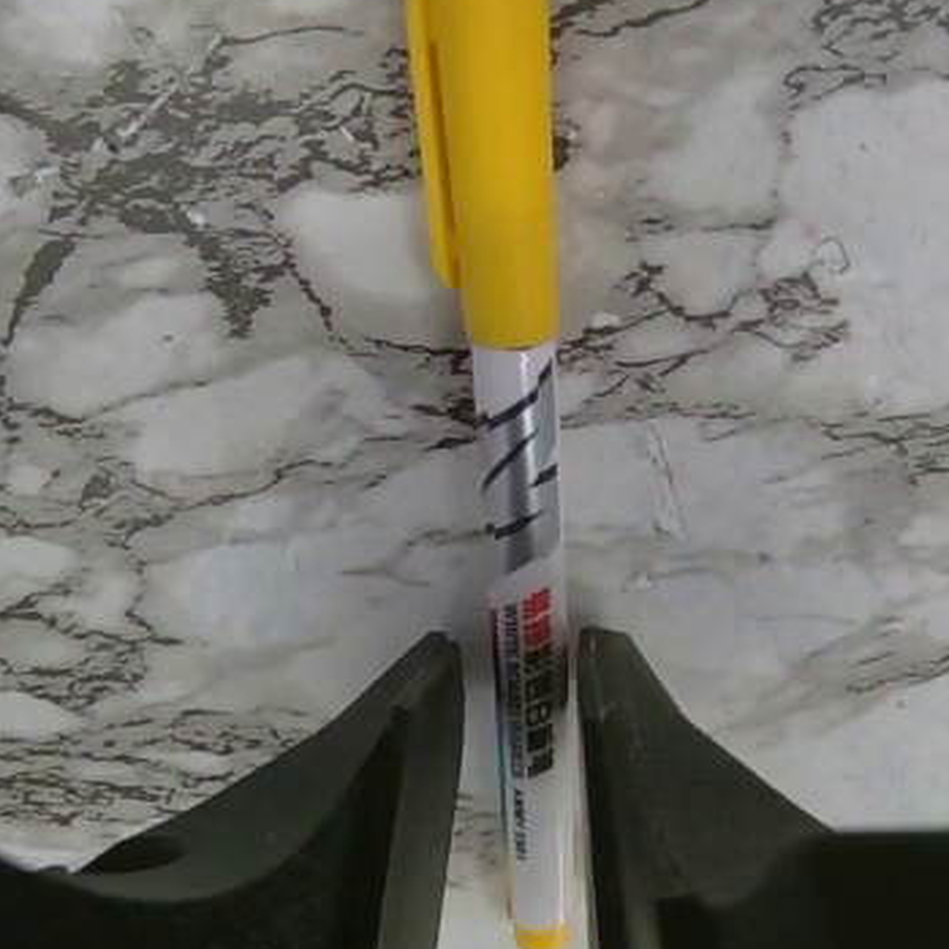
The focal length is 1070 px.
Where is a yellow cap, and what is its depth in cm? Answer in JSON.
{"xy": [479, 14], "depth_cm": 10.5}
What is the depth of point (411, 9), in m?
0.110
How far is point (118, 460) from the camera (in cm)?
13.4
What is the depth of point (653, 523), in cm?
14.6
